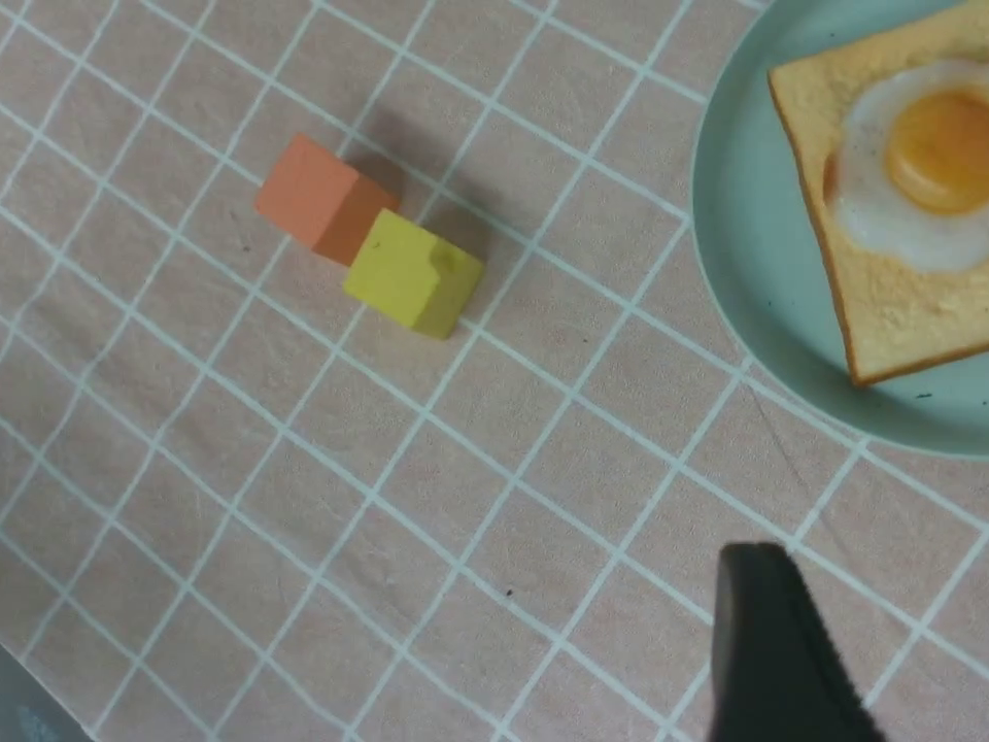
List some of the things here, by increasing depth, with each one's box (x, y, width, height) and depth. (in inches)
- yellow cube: [344, 209, 140, 130]; 13.6 in
- orange cube: [255, 134, 144, 132]; 14.2 in

